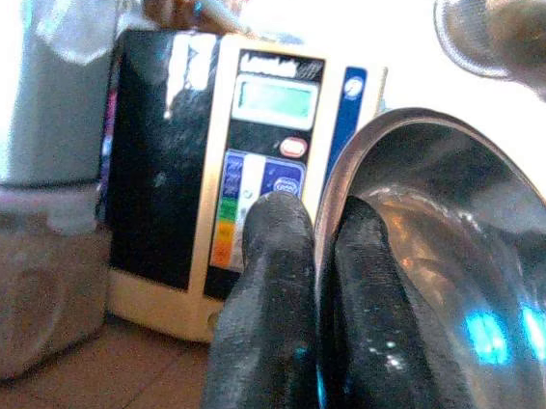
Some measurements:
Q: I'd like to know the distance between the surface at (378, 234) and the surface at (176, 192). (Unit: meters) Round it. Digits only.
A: 0.29
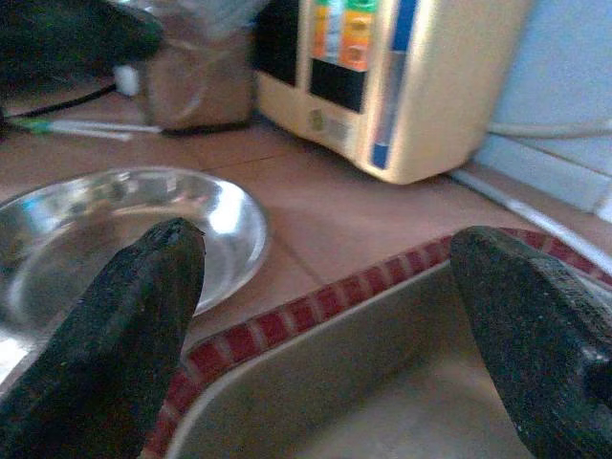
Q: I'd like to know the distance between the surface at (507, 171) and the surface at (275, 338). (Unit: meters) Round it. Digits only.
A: 0.31
